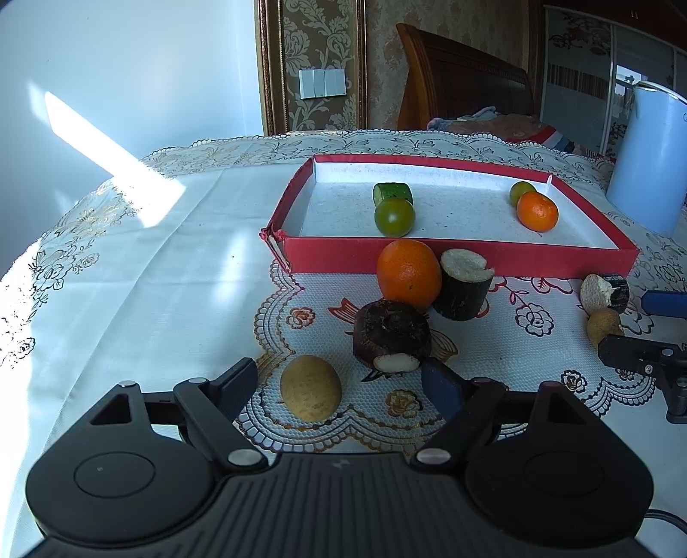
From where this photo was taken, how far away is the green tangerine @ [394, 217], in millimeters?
246

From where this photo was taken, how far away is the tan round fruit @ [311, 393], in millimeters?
131

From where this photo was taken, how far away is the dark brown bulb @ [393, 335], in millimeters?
156

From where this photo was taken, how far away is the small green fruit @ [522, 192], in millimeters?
293

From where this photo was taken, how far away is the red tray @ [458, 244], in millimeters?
197

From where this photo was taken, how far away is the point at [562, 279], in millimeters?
220

